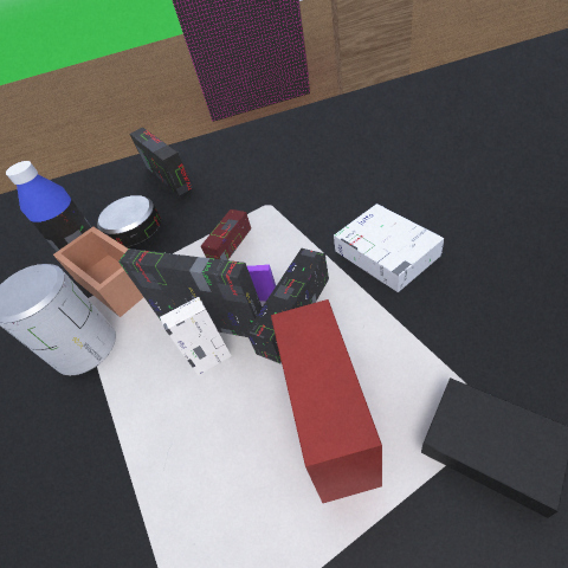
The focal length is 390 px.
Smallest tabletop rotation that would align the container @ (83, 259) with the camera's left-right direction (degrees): 40 degrees
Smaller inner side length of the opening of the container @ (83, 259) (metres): 0.047m
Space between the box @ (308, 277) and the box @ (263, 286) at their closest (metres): 0.013m
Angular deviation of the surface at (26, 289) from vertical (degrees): 90 degrees
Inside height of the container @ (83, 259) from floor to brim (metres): 0.044m
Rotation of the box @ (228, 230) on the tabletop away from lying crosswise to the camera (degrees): 64 degrees
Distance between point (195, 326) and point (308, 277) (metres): 0.126m
